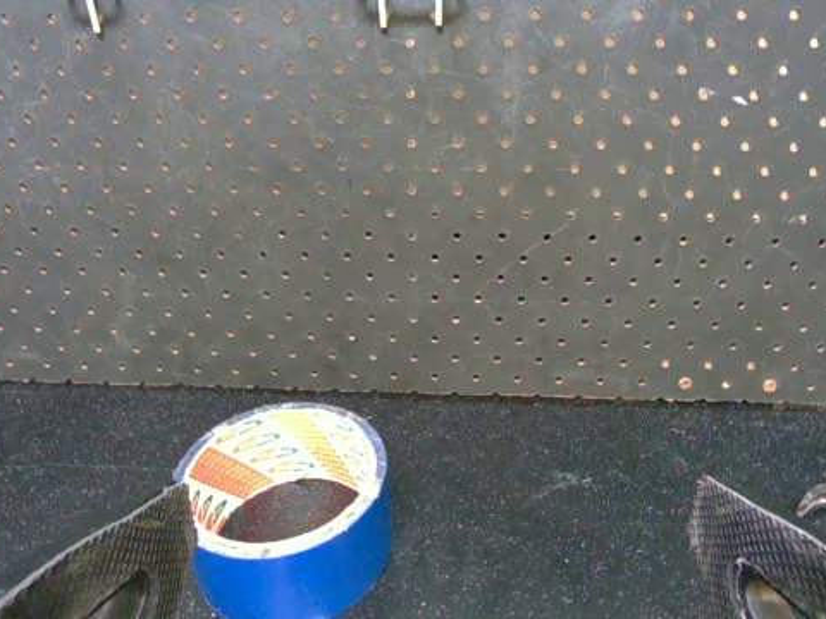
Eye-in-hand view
**Is the tape roll seen at (298, 575) placed to the right of the hand? Yes or no?**
No

**is the perforated pegboard seen at (608, 198) down or up from the tape roll seen at (298, 575) in the photo? one word answer**
Up

**Would a person carrying the tape roll seen at (298, 575) over to the perforated pegboard seen at (608, 198) have to move it toward the right or the left side of the photo?**
Right

